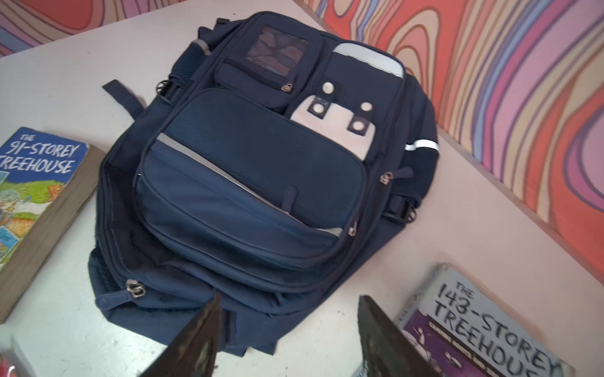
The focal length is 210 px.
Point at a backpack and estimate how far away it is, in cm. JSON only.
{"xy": [269, 170], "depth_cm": 25.8}
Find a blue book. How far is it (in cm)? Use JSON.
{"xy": [49, 165], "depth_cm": 25.4}
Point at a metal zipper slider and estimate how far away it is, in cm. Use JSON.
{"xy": [405, 172], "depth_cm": 29.5}
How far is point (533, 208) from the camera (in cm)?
33.1
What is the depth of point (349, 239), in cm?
24.8
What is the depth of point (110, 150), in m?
0.258
